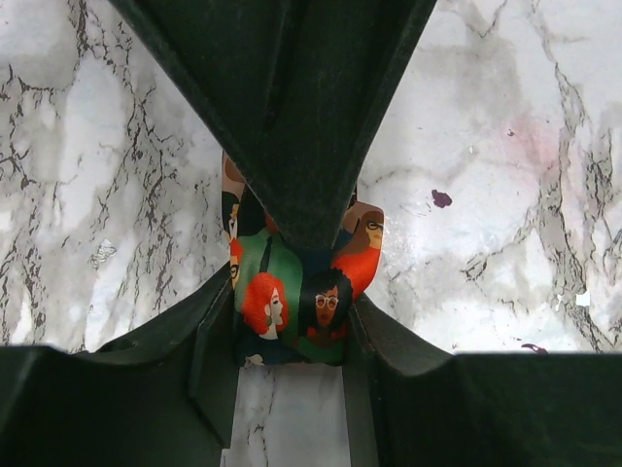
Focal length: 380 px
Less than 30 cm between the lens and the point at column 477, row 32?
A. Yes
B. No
A.

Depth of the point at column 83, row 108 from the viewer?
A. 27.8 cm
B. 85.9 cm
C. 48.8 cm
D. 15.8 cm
D.

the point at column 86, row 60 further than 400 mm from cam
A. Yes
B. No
B.

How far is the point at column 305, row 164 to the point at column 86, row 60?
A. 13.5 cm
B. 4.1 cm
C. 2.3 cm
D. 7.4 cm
A.

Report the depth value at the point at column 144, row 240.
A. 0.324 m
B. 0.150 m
B.

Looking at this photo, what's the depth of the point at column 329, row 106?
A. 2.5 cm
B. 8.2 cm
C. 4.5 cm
B.

